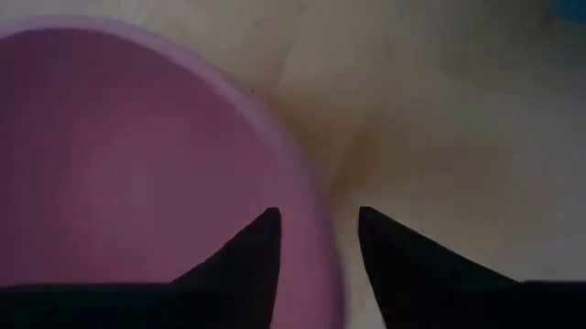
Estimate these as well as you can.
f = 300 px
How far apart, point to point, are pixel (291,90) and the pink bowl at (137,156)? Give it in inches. 3 in
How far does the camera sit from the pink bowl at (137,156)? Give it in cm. 14 cm
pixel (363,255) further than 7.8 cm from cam Yes
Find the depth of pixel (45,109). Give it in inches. 5 in
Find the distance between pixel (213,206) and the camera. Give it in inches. 6 in
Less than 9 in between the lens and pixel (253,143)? Yes
